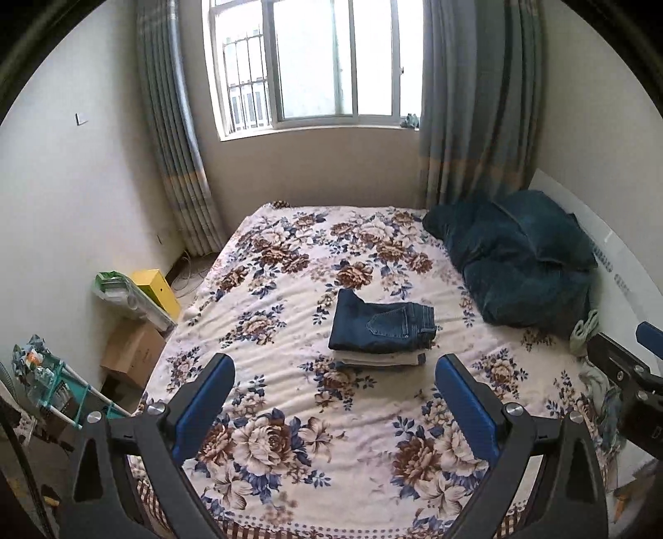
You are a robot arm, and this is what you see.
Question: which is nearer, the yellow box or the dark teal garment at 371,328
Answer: The dark teal garment.

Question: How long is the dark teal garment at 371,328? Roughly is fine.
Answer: 29 cm.

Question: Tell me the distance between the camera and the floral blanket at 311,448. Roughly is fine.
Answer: 57 cm.

